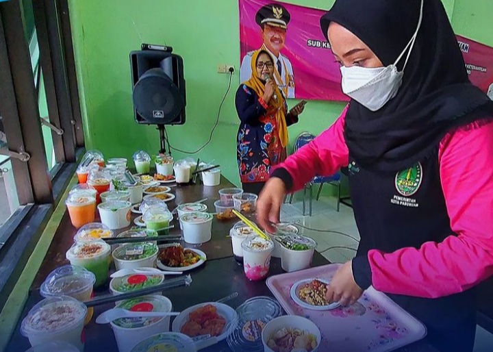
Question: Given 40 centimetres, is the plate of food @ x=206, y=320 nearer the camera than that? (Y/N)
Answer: N

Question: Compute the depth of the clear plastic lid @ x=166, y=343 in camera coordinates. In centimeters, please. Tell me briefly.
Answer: Around 75 centimetres.

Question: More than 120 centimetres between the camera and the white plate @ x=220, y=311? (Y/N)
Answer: N

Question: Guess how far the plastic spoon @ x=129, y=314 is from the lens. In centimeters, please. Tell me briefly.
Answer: 82 centimetres or so.

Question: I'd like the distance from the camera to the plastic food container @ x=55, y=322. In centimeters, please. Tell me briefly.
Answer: Somewhere near 79 centimetres.

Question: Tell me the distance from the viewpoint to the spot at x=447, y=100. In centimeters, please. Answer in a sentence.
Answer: The spot at x=447, y=100 sits about 85 centimetres away.

